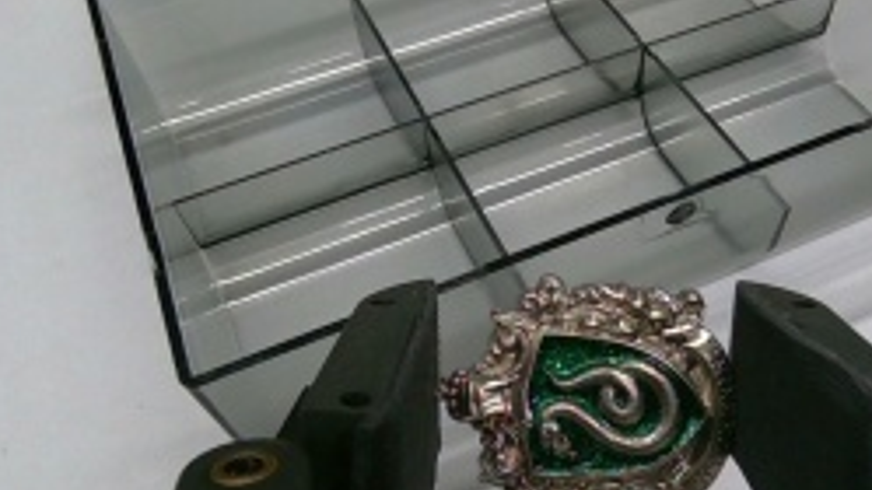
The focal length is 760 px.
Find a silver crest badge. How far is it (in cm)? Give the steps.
Pixel: (590, 397)
Opposite edges: (442, 394), (731, 417)
Apparent span = √((731 − 442)² + (417 − 394)²) = 290 px
Physical span ≈ 3.6 cm
Distance = focal length × physical span ÷ apparent span = 760 × 3.6 ÷ 290 = 9.4 cm
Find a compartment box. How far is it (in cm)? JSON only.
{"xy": [365, 96], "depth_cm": 21.7}
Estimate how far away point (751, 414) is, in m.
0.095
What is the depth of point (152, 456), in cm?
16.1
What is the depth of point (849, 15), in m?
0.203
